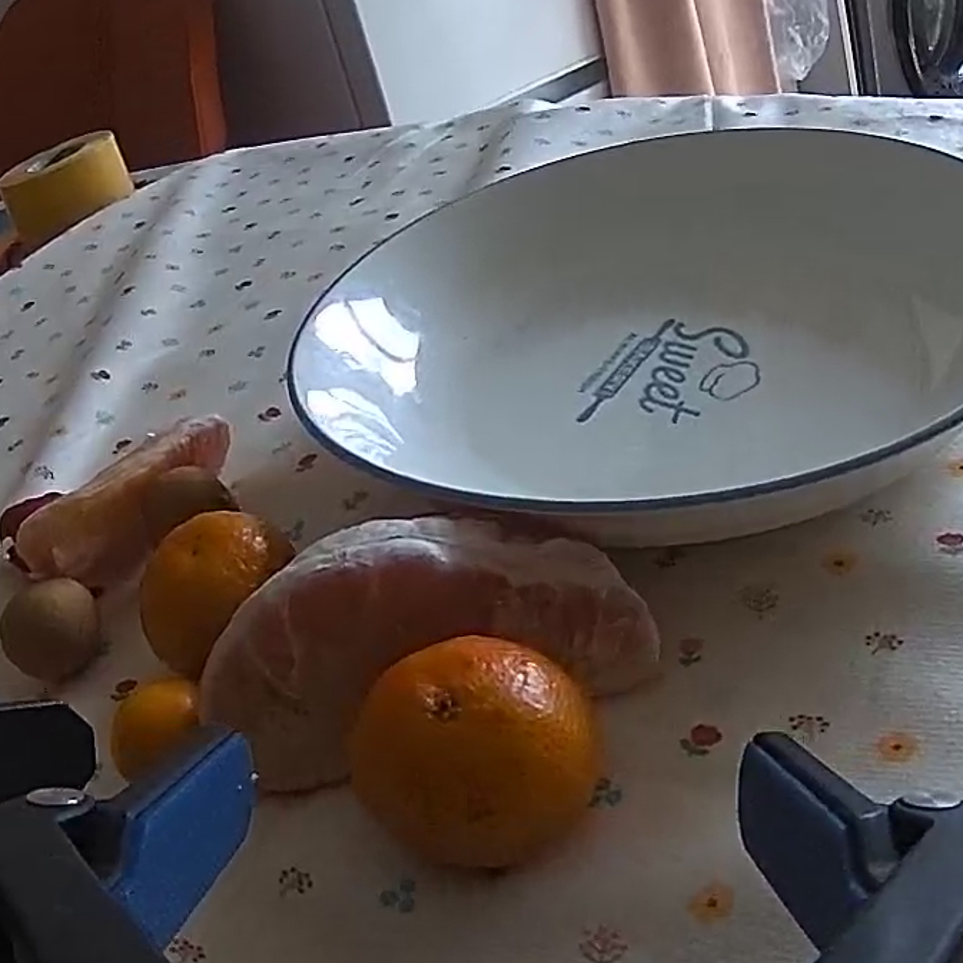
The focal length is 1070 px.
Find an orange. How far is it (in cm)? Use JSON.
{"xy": [477, 749], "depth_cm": 16.8}
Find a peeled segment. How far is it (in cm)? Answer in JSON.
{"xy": [434, 620], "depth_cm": 19.5}
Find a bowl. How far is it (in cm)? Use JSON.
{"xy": [677, 348], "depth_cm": 29.7}
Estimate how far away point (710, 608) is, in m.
0.22
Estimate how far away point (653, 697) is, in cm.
20.4
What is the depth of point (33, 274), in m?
0.51
